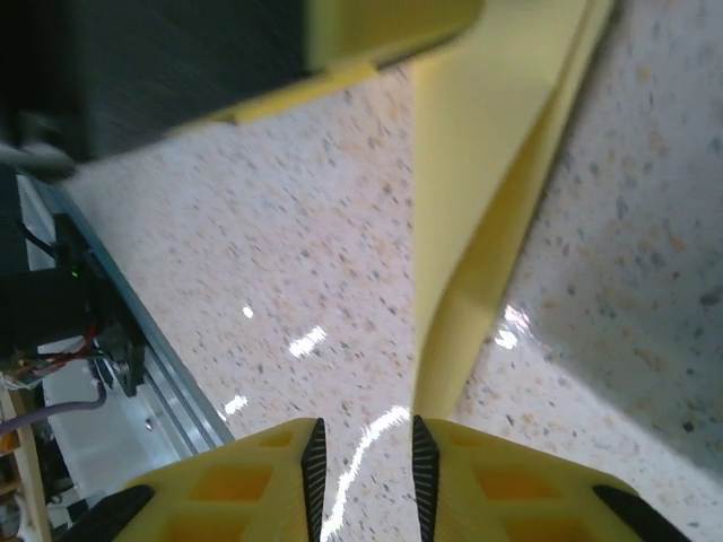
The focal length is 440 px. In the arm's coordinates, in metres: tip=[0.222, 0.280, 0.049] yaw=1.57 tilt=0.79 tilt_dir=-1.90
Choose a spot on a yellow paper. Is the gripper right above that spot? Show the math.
Yellow paper: at (495, 93)
Where the gripper would land: (478, 372)
Error right in the picture ≈ 0.002 m
Error up in the picture ≈ 0.073 m
Picture right, in the arm's axes = (cos(yaw), sin(yaw)) = (cos(1.57), sin(1.57)) = (0.001, 1.000)
Picture up, in the arm's axes = (-sin(yaw), cos(yaw)) = (-1.000, 0.001)
Move = error right * picture right + error up * picture up = 0.002 * (0.001, 1.000) + 0.073 * (-1.000, 0.001) = (-0.073, 0.002) m
Target = tip + move = (0.222, 0.280) + (-0.073, 0.002) = (0.149, 0.282) m
Distance to move = sqrt((-0.073)^2 + 0.002^2) = 0.073 m
Lined up (within 0.02 m)? 0.073 >= 0.02, so no
